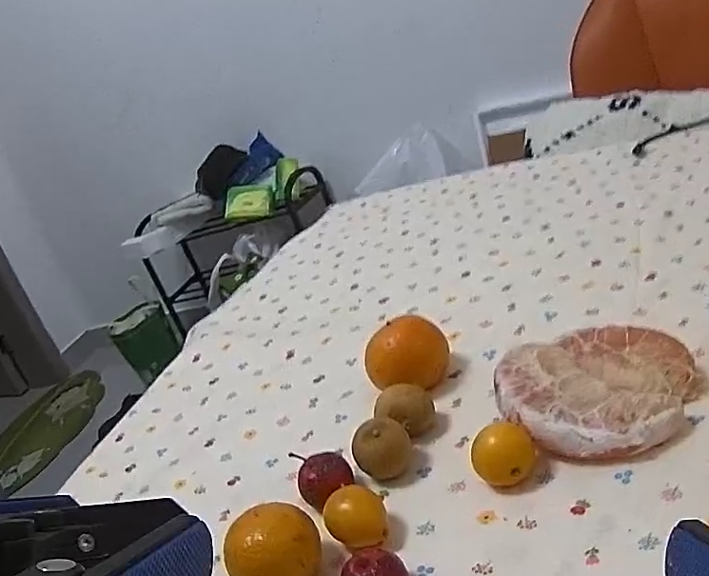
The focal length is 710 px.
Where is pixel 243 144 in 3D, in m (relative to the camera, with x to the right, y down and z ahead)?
(-0.356, -0.455, 2.206)

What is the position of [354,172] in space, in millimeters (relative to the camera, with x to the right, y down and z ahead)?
(-3, -344, 2112)

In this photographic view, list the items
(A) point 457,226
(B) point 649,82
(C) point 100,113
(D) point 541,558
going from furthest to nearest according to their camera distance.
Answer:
(C) point 100,113 > (B) point 649,82 > (A) point 457,226 > (D) point 541,558

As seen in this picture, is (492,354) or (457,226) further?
(457,226)

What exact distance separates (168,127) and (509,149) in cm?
114.1

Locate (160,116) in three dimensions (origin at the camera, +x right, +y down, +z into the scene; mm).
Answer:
(-652, -574, 2271)

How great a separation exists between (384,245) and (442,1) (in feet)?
4.652

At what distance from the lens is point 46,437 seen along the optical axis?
2368 millimetres

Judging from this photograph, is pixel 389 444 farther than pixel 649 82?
No

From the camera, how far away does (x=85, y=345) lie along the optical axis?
288.3cm

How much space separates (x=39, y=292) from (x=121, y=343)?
0.762 metres

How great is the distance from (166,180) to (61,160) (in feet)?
1.652

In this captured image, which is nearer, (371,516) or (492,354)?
(371,516)

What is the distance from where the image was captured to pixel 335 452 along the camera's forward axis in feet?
1.012

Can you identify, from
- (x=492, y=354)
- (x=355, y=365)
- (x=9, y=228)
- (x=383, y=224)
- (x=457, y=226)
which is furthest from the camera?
(x=9, y=228)

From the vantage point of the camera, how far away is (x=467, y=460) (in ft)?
0.969

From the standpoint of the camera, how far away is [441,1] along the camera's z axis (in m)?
1.776

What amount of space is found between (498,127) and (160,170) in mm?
1180

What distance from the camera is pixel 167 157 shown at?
2.347m

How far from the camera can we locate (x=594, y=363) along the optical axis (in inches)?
11.61

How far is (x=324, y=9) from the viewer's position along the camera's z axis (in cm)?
190.2

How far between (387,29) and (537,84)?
0.432 meters

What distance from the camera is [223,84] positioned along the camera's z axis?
2132 millimetres
